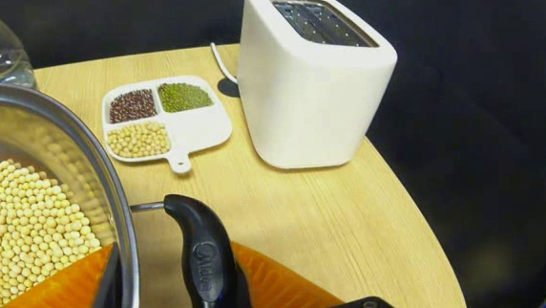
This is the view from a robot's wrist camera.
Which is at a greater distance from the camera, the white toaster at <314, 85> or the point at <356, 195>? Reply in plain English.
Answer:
The point at <356, 195>, it's more distant.
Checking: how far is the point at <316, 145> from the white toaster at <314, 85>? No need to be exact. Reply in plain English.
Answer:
Somewhere around 3 inches.
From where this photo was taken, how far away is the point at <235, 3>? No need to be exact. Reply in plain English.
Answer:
Looks like 23 inches.
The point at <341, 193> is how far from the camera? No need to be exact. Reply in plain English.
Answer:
14 inches, roughly.
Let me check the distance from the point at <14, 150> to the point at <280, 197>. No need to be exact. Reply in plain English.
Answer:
Approximately 10 inches.
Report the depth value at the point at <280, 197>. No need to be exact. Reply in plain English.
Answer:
13 inches.
